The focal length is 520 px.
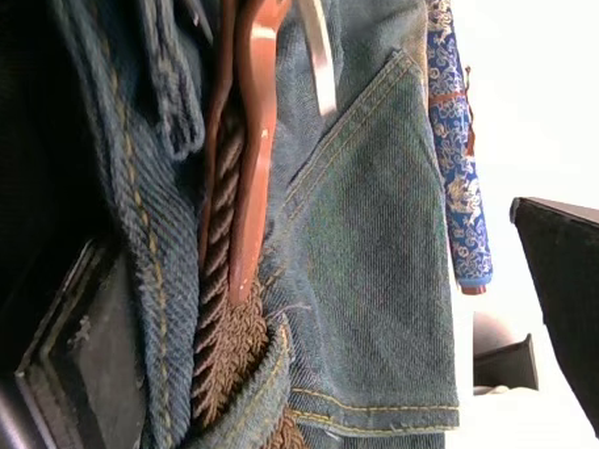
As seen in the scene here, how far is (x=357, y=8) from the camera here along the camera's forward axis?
262 mm

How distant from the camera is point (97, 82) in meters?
0.063

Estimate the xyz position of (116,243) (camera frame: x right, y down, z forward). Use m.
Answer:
(-0.024, 0.002, 0.066)

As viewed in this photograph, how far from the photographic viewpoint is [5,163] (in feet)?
0.216

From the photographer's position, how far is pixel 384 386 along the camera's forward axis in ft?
0.616

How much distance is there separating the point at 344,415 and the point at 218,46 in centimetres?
13.8

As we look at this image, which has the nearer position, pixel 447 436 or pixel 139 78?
pixel 139 78

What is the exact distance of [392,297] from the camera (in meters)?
0.207

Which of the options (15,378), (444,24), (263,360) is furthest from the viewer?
(444,24)

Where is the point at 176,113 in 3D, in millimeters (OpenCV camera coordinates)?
(-17, -15, 68)

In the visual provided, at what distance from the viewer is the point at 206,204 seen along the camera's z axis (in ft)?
0.249

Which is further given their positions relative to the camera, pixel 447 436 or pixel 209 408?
pixel 447 436

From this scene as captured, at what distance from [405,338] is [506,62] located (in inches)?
23.65

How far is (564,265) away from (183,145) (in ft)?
0.208

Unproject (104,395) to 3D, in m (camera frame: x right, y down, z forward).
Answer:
(-0.024, 0.021, 0.061)

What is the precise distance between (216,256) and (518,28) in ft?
2.310

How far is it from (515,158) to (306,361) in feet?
2.255

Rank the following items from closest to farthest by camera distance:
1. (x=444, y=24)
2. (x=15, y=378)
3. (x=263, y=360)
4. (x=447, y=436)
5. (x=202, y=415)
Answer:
(x=15, y=378) < (x=202, y=415) < (x=263, y=360) < (x=447, y=436) < (x=444, y=24)

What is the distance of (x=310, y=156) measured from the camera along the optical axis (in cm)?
21.3

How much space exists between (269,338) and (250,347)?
13 mm

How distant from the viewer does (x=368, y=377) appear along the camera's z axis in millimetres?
188

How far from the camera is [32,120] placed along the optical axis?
68 mm

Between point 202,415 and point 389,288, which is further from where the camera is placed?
point 389,288
